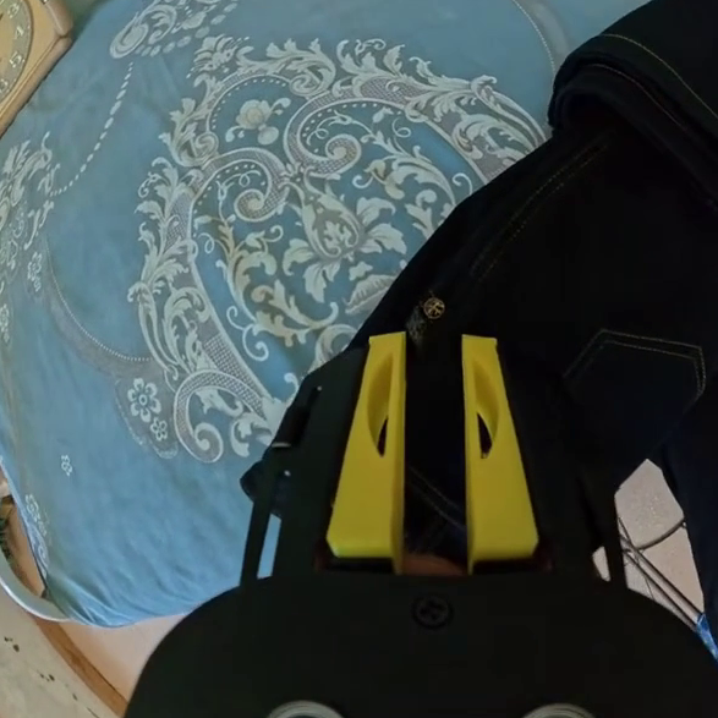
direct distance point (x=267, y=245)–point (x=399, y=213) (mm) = 92
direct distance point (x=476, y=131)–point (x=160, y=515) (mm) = 383
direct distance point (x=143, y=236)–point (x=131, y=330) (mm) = 77
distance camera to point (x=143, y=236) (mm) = 252
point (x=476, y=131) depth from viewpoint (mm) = 198
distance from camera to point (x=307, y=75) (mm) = 222
